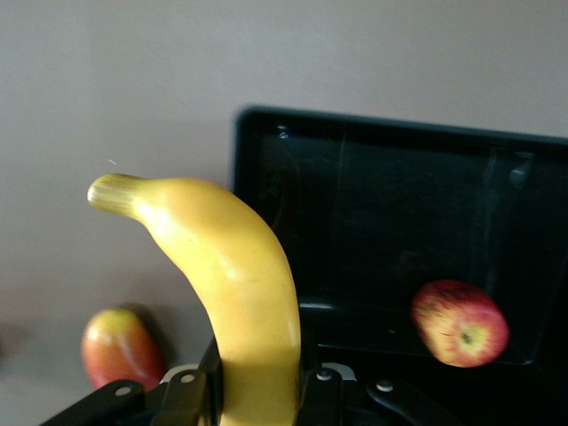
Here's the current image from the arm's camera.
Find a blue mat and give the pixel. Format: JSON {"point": null}
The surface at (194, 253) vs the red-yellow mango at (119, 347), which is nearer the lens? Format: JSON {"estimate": "surface at (194, 253)"}
